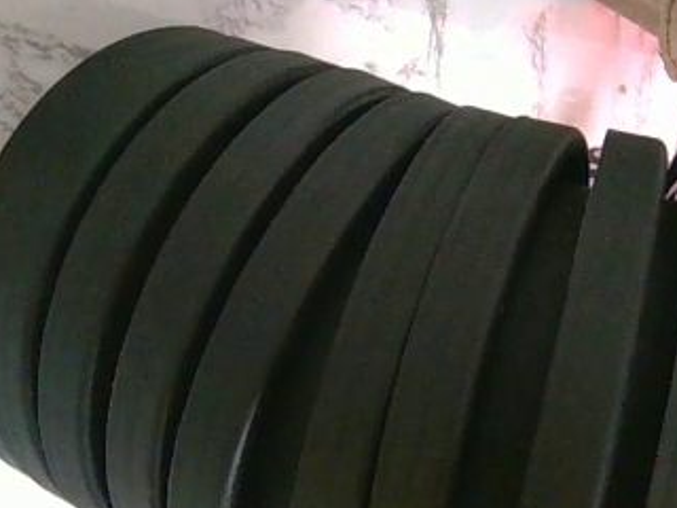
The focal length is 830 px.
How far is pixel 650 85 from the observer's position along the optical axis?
0.469 m

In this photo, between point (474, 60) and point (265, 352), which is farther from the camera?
point (474, 60)

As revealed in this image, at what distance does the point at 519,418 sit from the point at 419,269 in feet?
0.070

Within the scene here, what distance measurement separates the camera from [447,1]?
226 millimetres

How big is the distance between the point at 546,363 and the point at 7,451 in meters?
0.086

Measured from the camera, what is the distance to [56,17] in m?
0.124

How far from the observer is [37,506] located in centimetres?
15.2

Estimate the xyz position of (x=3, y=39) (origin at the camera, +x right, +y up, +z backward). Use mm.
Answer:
(-46, 29, -118)

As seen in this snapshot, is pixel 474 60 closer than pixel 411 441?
No

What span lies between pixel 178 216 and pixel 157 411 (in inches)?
1.01

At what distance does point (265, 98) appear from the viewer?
123 millimetres

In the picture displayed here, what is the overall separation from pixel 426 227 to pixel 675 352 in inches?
1.31

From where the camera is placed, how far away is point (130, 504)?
11.1cm

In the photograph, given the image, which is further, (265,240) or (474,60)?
(474,60)

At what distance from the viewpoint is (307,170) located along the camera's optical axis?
11.3cm

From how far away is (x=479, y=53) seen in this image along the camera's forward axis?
255mm

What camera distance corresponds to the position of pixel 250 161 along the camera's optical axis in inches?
4.42

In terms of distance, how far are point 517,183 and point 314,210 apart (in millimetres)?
26

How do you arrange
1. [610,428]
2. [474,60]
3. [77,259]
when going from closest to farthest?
1. [610,428]
2. [77,259]
3. [474,60]

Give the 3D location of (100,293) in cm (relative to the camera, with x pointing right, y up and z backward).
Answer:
(-3.1, -0.5, -10.9)

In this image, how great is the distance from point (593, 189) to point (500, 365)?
1.03 inches

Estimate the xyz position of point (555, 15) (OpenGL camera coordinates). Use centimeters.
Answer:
(7.8, 8.5, -30.0)

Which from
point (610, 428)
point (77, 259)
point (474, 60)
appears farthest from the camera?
point (474, 60)
